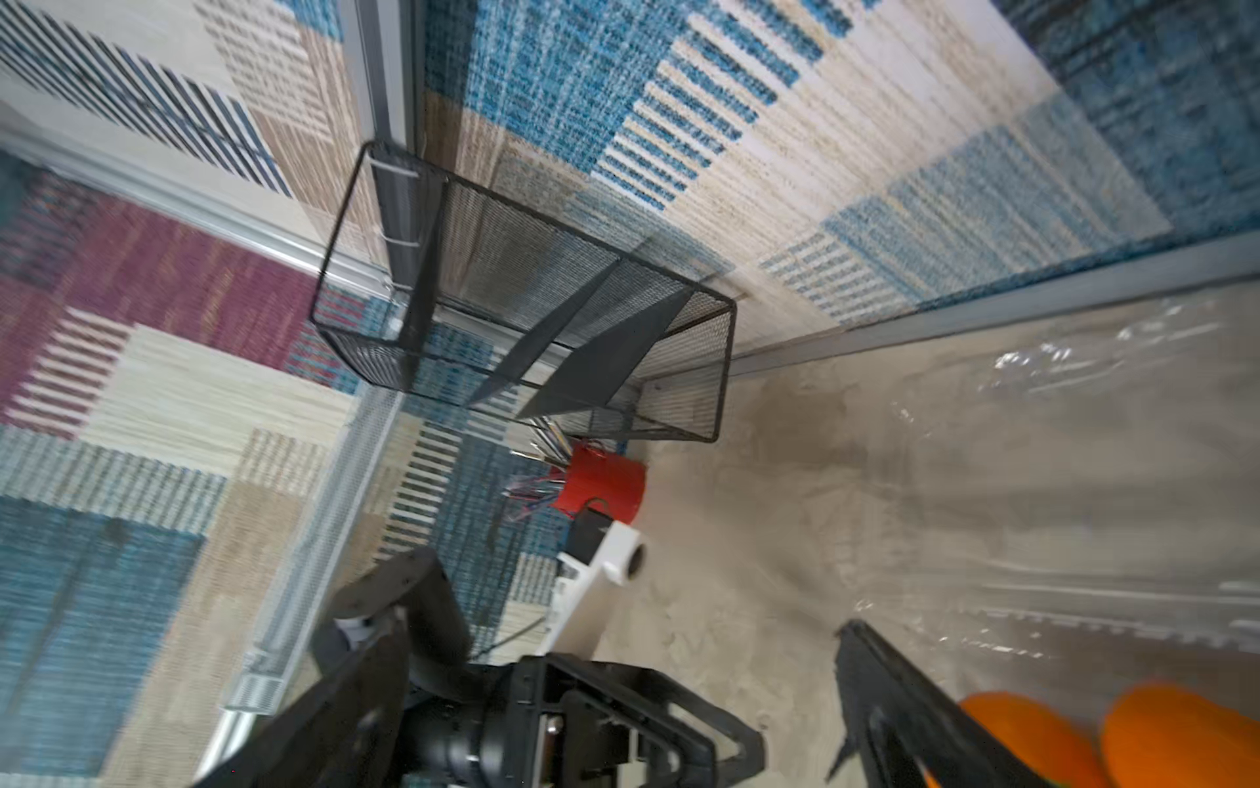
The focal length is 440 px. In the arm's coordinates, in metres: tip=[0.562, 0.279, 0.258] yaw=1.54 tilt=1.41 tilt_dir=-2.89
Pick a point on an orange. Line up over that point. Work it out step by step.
Orange: pixel (1043, 740)
Going straight down, the gripper lands at: (1130, 751)
Gap right in the image ≈ -0.014 m
Gap up in the image ≈ 0.003 m
Image right, in the arm's axes = (cos(yaw), sin(yaw)) = (cos(1.54), sin(1.54)) = (0.031, 1.000)
Image up, in the arm's axes = (-sin(yaw), cos(yaw)) = (-1.000, 0.031)
Move = gap right × image right + gap up × image up = -0.014 × (0.031, 1.000) + 0.003 × (-1.000, 0.031) = (-0.003, -0.014) m
Target = tip + move = (0.562, 0.279) + (-0.003, -0.014) = (0.559, 0.265) m
Distance to move = √((-0.003)² + (-0.014)²) = 0.014 m
Already lined up (within 0.02 m)? 0.014 < 0.02, so yes
